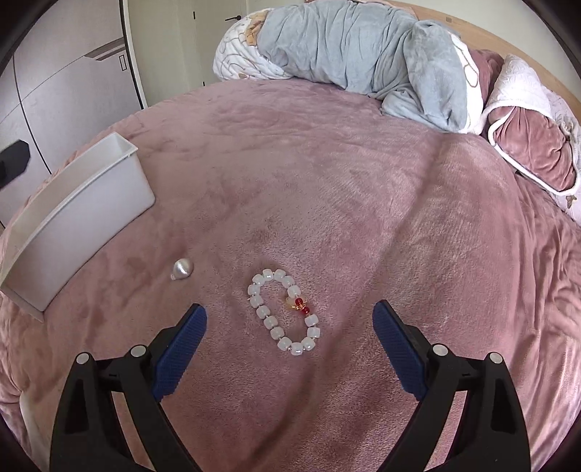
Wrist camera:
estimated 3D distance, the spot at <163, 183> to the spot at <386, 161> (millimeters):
359
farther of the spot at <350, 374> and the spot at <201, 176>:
spot at <201, 176>
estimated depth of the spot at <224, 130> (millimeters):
444
